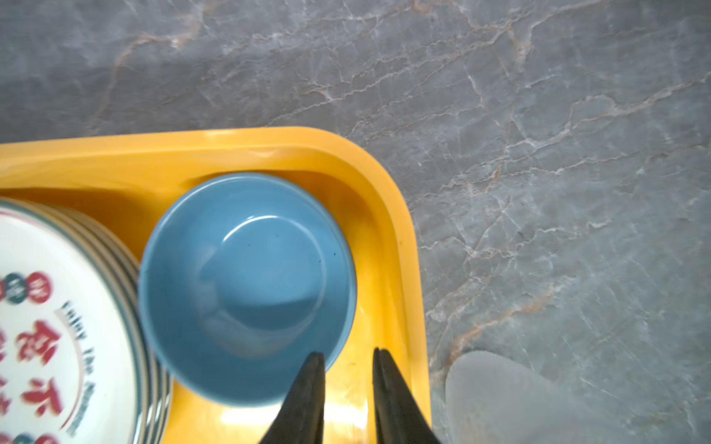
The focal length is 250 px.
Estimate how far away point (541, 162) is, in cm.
17.2
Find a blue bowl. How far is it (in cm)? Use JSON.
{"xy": [246, 288], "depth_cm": 16.0}
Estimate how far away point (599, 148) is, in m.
0.17
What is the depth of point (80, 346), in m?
0.15
